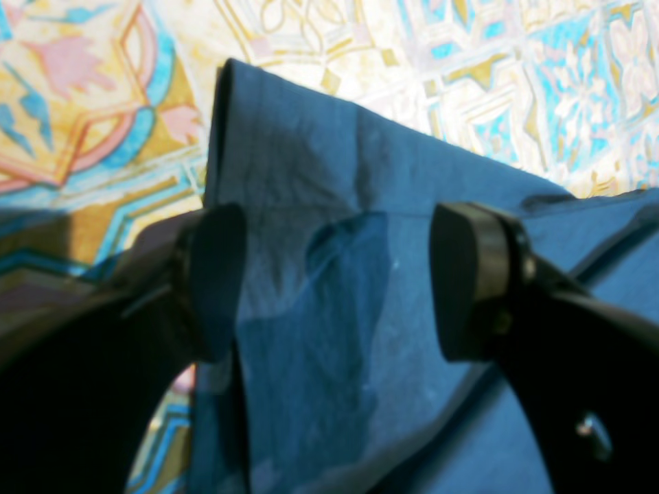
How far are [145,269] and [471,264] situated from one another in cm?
6.9

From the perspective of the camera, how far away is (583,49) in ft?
0.742

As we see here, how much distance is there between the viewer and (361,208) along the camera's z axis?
140 millimetres

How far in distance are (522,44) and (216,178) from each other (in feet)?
0.595

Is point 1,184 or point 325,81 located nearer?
point 1,184

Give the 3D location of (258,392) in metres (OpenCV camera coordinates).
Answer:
(-0.023, 0.048, 0.123)

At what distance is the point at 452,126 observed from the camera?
0.170 m

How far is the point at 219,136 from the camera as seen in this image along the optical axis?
11.9 centimetres

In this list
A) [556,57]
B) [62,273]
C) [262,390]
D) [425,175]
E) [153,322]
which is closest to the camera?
[153,322]

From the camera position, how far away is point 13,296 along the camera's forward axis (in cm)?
9.6

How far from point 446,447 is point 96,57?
184mm

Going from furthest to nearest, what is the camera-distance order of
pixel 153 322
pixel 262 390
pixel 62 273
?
pixel 262 390
pixel 62 273
pixel 153 322

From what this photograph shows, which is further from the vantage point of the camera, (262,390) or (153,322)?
(262,390)

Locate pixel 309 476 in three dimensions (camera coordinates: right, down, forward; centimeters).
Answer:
(-0.7, 8.0, 13.0)

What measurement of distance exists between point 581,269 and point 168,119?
0.227m

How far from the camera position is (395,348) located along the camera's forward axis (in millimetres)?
147

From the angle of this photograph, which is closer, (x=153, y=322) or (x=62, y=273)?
(x=153, y=322)

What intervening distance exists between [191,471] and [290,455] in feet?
0.102

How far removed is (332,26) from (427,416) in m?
0.158

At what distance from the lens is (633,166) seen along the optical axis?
260 millimetres

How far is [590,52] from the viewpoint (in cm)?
23.0

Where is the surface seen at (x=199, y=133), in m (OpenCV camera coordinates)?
(-0.040, -0.035, 0.117)

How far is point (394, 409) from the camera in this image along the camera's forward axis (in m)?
0.146
